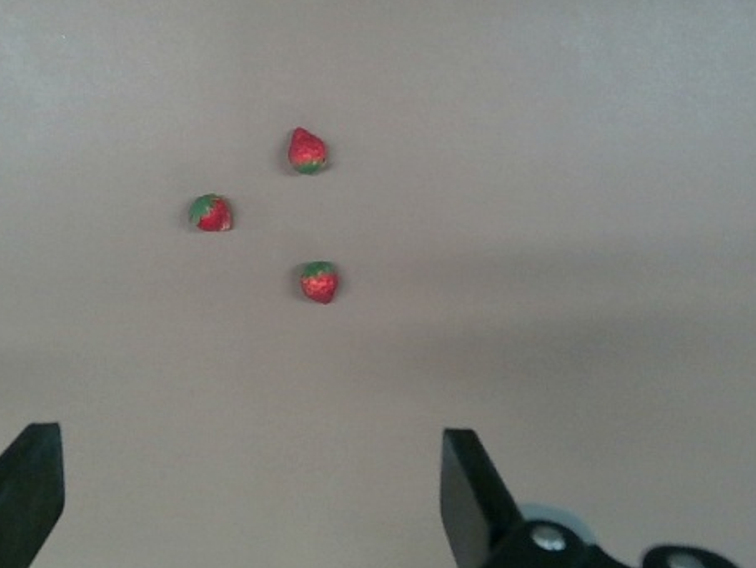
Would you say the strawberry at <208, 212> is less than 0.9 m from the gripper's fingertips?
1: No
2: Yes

2

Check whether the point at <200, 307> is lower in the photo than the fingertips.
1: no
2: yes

1

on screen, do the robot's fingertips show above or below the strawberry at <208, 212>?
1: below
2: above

1

